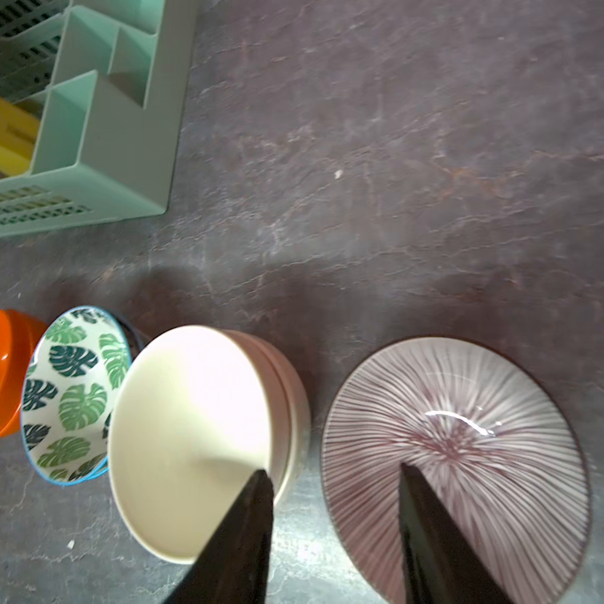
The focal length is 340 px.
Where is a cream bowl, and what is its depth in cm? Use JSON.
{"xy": [200, 418], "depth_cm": 23.1}
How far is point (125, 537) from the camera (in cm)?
29.5
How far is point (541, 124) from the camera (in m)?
0.230
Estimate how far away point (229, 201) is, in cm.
32.2
